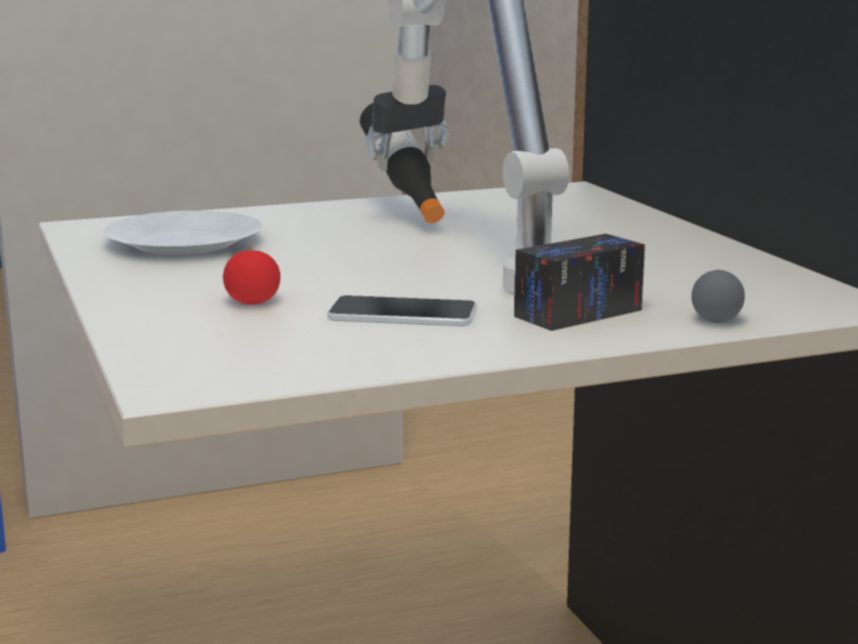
(1) What's nearer the camera in this picture, the phone at 402,310 or the spot at 726,45? Tell me briefly.
Solution: Should be the phone at 402,310.
(2) how far away is the bottle at 407,169 from the camera in this shot
[m] Answer in a sentence.
Solution: It's 1.83 m away.
(3) Depth order question: does the spot at 182,219 come after the spot at 555,251 going away from the camera? (yes/no)
Solution: yes
(4) Which has the lower depth value, the plate at 182,231 or the ball at 718,296? Answer in a sentence.
Solution: The ball is closer to the camera.
(5) depth of the spot at 766,410
[m] Tell me briefly.
Solution: Roughly 1.76 m.
(6) Can you tell me which is farther away, the spot at 238,475 or the spot at 528,134? Answer in a sentence.
Solution: The farther one is the spot at 238,475.
(7) Would the spot at 349,262 be more than 0.94 m from the camera in this shot? (yes/no)
Solution: yes
(8) Distance, the plate at 182,231 to the bottle at 407,169? [m] Answer in a sentence.
Solution: That's roughly 0.32 m.
